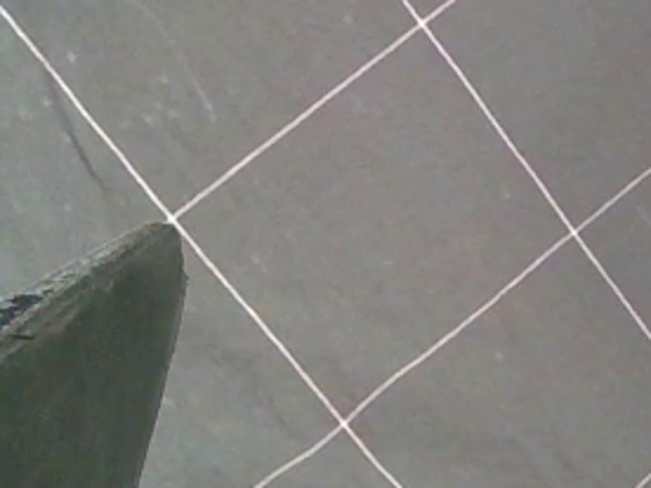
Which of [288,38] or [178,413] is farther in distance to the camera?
[178,413]

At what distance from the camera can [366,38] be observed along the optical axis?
0.285 m

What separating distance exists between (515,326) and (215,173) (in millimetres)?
109

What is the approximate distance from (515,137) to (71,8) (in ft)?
0.464

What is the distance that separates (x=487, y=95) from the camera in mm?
290

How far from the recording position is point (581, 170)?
29.6 centimetres

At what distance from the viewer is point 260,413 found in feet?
1.015

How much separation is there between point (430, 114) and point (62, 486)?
200 millimetres

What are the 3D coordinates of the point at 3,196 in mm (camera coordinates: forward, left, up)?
(292, 95, 15)

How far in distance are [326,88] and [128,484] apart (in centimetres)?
17.6

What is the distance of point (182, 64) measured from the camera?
0.285 meters

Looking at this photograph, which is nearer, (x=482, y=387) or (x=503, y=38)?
(x=503, y=38)

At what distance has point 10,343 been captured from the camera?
0.103 m

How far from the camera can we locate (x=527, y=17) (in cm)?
28.5

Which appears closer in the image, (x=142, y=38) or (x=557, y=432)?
(x=142, y=38)

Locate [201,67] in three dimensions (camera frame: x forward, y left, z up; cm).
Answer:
(28.6, 3.7, 5.4)

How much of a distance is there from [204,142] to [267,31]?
0.039 meters

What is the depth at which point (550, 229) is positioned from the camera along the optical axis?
300 mm

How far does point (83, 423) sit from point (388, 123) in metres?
0.189

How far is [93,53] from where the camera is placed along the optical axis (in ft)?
0.932

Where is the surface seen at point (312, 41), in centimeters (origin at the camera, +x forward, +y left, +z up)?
(28.5, 0.4, 6.3)
